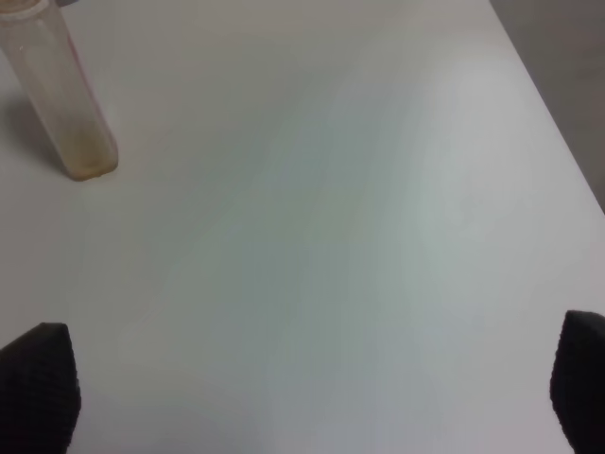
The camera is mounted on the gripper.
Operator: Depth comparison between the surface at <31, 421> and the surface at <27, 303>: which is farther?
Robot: The surface at <27, 303> is more distant.
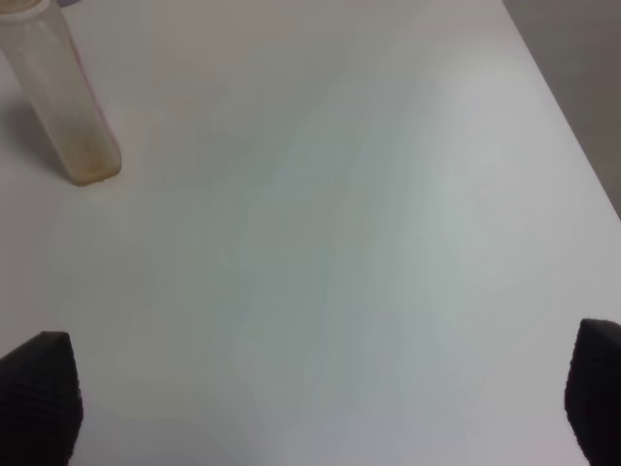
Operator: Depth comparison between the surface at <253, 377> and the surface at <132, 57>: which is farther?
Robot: The surface at <132, 57> is more distant.
